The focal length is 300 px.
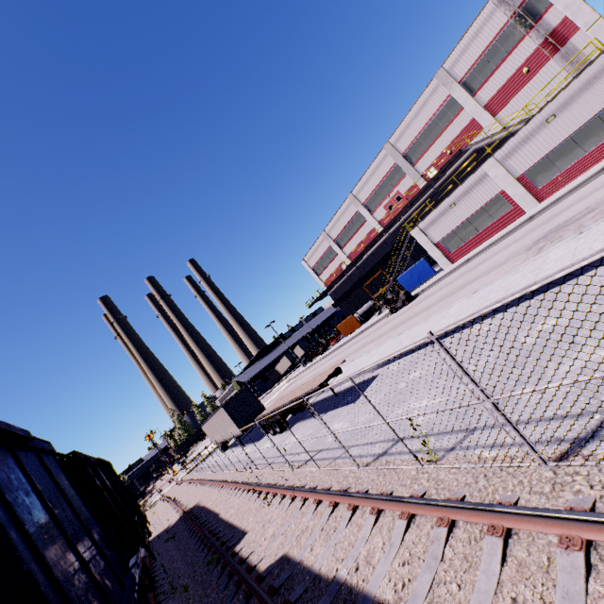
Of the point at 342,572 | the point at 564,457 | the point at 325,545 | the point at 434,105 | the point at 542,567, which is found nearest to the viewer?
the point at 542,567

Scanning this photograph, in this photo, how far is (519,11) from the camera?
23578 mm

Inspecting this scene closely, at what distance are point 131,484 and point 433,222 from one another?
68011 millimetres

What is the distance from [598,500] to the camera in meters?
2.97

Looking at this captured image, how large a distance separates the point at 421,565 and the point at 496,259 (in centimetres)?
1776

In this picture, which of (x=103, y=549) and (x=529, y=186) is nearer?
(x=103, y=549)

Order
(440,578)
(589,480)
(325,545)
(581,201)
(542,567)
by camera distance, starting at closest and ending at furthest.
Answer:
1. (542,567)
2. (589,480)
3. (440,578)
4. (325,545)
5. (581,201)

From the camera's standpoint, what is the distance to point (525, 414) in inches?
192

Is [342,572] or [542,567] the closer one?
[542,567]

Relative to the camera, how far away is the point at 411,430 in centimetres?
715

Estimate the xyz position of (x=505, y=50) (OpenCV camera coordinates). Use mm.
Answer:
(17141, -21198, 25453)

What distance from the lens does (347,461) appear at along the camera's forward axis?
805 cm

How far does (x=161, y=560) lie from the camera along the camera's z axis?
1233cm

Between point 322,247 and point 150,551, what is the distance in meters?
44.6

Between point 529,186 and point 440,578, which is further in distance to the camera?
point 529,186

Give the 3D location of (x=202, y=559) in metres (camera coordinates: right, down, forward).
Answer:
(-3.05, 7.89, 9.27)

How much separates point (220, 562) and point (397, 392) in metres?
7.33

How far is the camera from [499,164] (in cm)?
2250

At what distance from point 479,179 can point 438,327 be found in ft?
58.6

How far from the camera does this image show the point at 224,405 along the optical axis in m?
23.8

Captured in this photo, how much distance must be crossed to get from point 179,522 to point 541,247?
2216 centimetres

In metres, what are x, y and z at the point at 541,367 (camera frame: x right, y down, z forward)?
(4.89, 1.34, 6.18)

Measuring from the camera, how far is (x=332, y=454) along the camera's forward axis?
30.5ft
